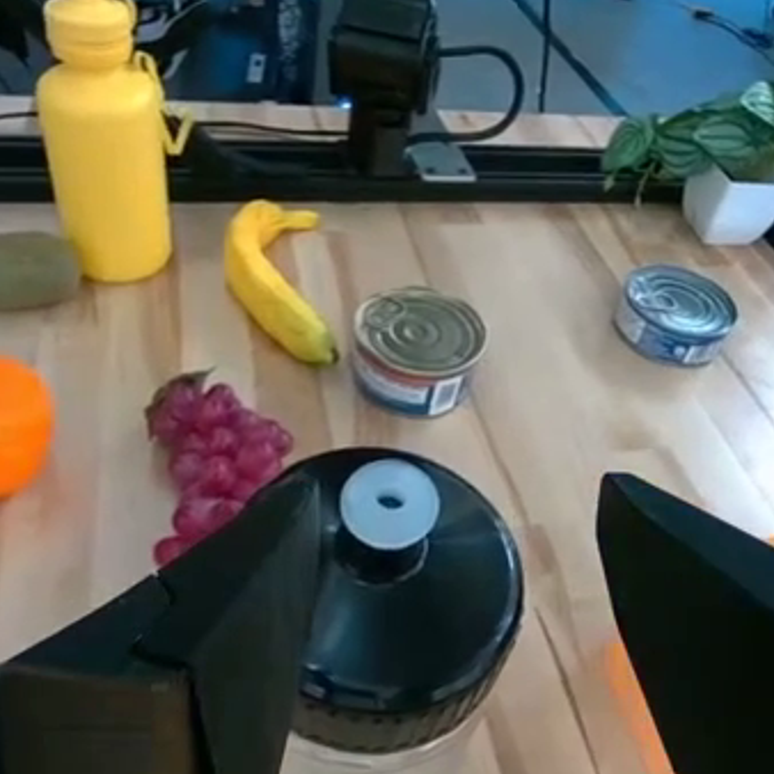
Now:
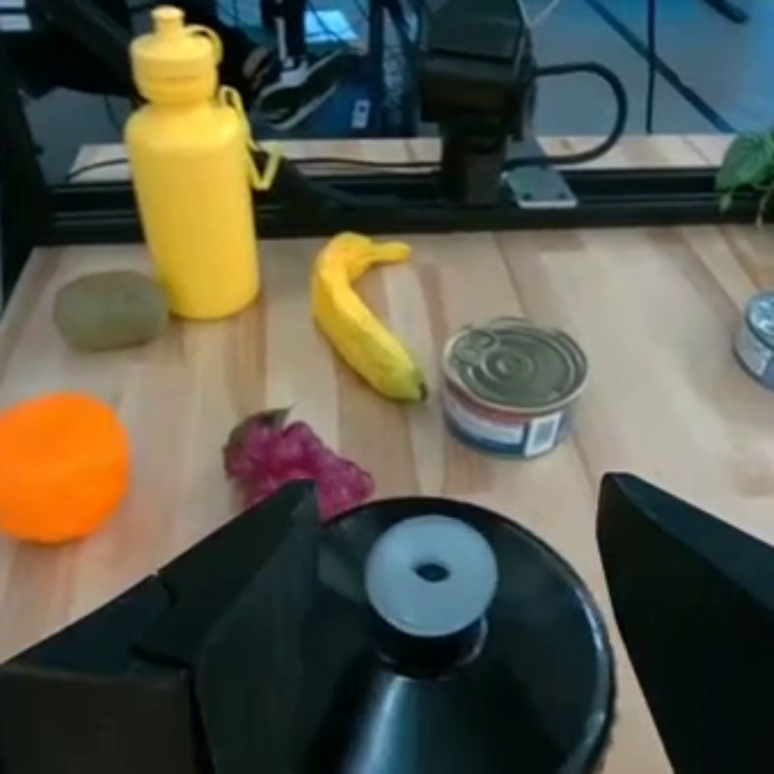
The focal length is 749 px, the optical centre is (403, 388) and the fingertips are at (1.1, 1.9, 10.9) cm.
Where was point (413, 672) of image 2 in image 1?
[371, 578]
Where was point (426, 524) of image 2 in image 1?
[385, 466]
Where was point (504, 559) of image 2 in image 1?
[443, 495]
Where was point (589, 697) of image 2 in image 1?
[502, 606]
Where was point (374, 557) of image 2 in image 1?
[345, 491]
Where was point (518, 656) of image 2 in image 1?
[449, 569]
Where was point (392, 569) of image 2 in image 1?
[361, 499]
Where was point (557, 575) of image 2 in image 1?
[481, 510]
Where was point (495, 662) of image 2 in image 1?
[431, 574]
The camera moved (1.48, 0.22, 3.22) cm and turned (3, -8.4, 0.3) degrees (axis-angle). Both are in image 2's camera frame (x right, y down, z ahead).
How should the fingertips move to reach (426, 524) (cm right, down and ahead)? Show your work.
Match in image 1: (385, 466)
Lens distortion: small
With the camera's turn undone = (385, 466) rotated by (-3, 8.4, -0.3) degrees = (496, 506)
Disparity in x = 496 - 426 = 70 px
Pixels from centre = 496 - 403 = 93 px
Depth = (focal length * move right - pixels from centre * move ahead) / disparity = (749 * 1.48 - 93 * 3.22) / 70 = (1108.52 - 299.46) / 70 = 809.06 / 70 = 11.6 cm
Right of the camera = (x - centre x) * depth / focal length = (426 - 403) * 11.6 / 749 = 0.4 cm
Down from the camera = (y - centre y) * depth / focal length = (524 - 388) * 11.6 / 749 = 2.1 cm
Offset = (right, down, depth) - fingertips = (0.4, 2.1, 11.6) - (1.1, 1.9, 10.9) = (-0.7, 0.2, 0.7) cm
Is that point where the fingertips would close? maybe
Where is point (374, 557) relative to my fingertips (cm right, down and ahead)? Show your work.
Match in image 1: (345, 491)
Lens distortion: small
With the camera's turn undone = (345, 491) rotated by (-3, 8.4, -0.3) degrees = (456, 531)
Disparity in x = 456 - 374 = 82 px
Pixels from centre = 456 - 403 = 53 px
Depth = (focal length * move right - pixels from centre * move ahead) / disparity = (749 * 1.48 - 53 * 3.22) / 82 = (1108.52 - 170.66) / 82 = 937.86 / 82 = 11.4 cm
Right of the camera = (x - centre x) * depth / focal length = (374 - 403) * 11.4 / 749 = -0.4 cm
Down from the camera = (y - centre y) * depth / focal length = (557 - 388) * 11.4 / 749 = 2.6 cm
Offset = (right, down, depth) - fingertips = (-0.4, 2.6, 11.4) - (1.1, 1.9, 10.9) = (-1.5, 0.7, 0.5) cm
Is that point where the fingertips would close? yes
